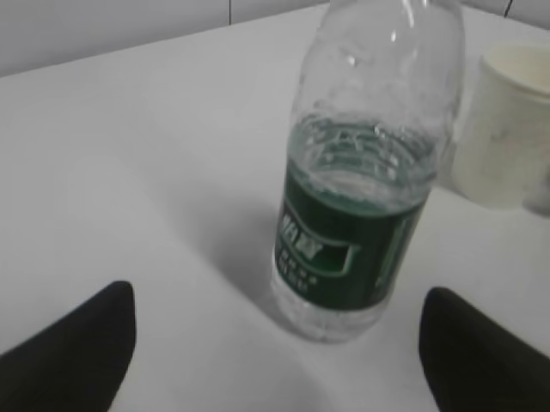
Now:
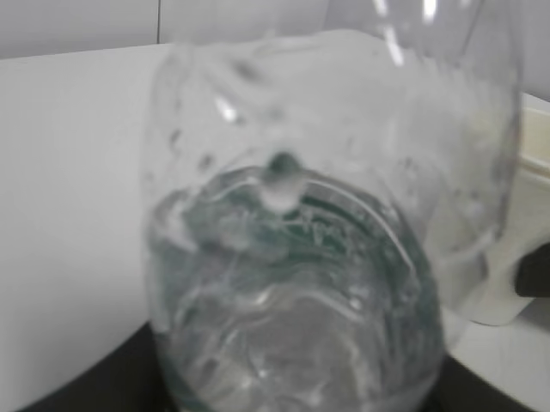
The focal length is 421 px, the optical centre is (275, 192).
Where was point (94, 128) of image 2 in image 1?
[201, 99]
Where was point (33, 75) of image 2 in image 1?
[149, 64]
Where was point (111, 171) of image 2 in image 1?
[220, 127]
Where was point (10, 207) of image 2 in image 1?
[166, 153]
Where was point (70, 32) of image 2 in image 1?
[166, 26]
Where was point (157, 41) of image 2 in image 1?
[229, 24]
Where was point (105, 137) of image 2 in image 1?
[210, 105]
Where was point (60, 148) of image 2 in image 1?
[183, 114]
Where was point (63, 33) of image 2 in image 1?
[161, 27]
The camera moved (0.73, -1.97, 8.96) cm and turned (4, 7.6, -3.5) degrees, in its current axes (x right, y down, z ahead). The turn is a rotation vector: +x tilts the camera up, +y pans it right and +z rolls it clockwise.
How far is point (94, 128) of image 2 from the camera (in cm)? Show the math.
Match in image 1: (201, 99)
Lens distortion: small
Without the rotation = (201, 99) rotated by (-4, -7.6, 3.5) degrees = (148, 121)
Parallax in x = 148 − 94 = 54 px
Pixels from centre = 148 − 275 = -127 px
Depth = (focal length × move right − pixels from centre × move ahead) ÷ parallax = (421 × 0.73 − (-127) × 8.96) ÷ 54 = (307.33 − (-1137.92)) ÷ 54 = 1445.25 ÷ 54 = 26.8 cm
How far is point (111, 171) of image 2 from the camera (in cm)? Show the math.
Match in image 1: (220, 127)
Lens distortion: small
Without the rotation = (220, 127) rotated by (-4, -7.6, 3.5) degrees = (166, 151)
Parallax in x = 166 − 111 = 55 px
Pixels from centre = 166 − 275 = -109 px
Depth = (focal length × move right − pixels from centre × move ahead) ÷ parallax = (421 × 0.73 − (-109) × 8.96) ÷ 55 = (307.33 − (-976.64)) ÷ 55 = 1283.97 ÷ 55 = 23.3 cm
